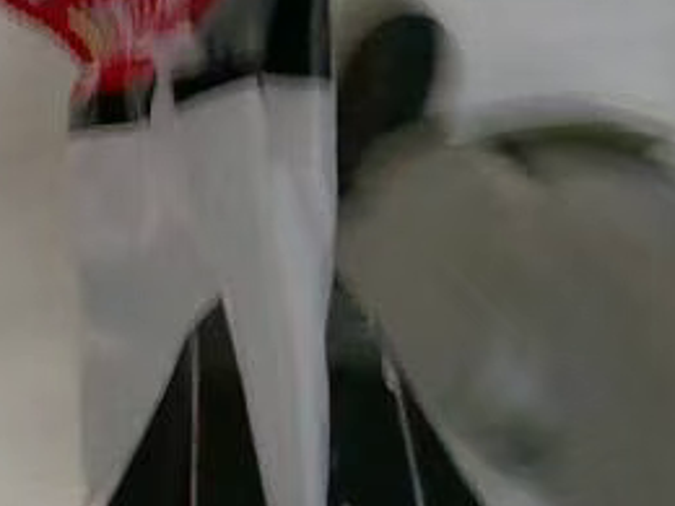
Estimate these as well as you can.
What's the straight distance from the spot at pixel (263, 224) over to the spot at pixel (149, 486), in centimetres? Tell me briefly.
2.1 centimeters
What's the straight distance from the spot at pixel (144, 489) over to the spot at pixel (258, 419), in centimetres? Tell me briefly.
1.0 centimeters
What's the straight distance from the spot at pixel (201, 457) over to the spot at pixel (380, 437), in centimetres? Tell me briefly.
1.3 centimeters
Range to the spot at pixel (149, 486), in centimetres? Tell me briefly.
That's 7.7 centimeters.
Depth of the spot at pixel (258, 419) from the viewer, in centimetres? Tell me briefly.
7.8 centimeters.
